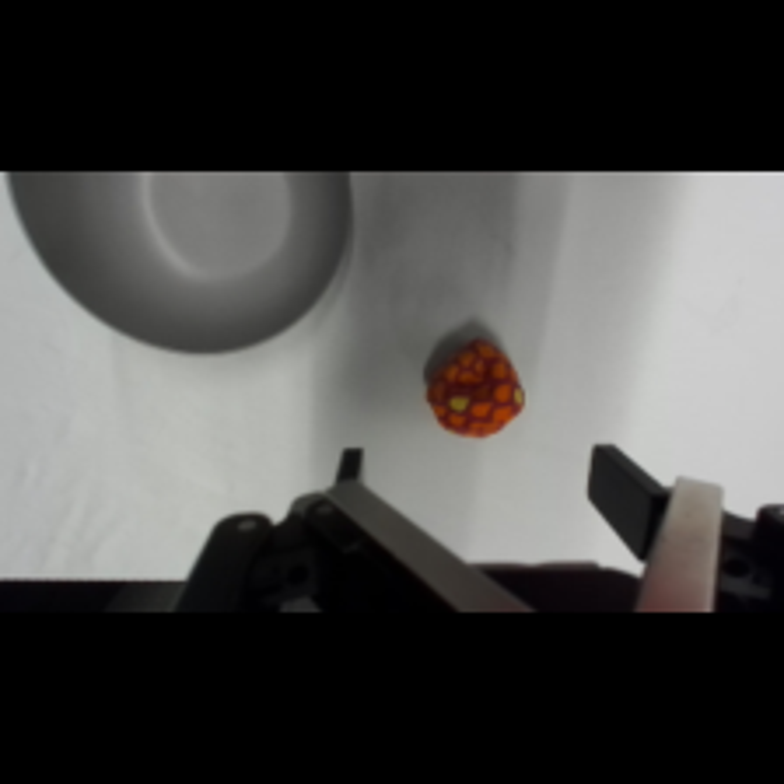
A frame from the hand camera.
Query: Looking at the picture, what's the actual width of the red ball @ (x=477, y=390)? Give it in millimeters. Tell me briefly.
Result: A grasp on the red ball @ (x=477, y=390) requires a jaw opening of about 59 mm.
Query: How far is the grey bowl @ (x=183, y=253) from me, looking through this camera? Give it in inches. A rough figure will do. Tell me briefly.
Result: The range from the camera to the grey bowl @ (x=183, y=253) is 11 in.
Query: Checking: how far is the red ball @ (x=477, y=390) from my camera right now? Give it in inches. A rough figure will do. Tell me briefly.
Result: The red ball @ (x=477, y=390) has a depth from the camera of 11 in.
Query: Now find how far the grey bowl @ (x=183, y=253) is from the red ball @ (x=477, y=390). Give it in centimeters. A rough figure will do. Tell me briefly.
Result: The distance from the red ball @ (x=477, y=390) to the grey bowl @ (x=183, y=253) is 22 cm.
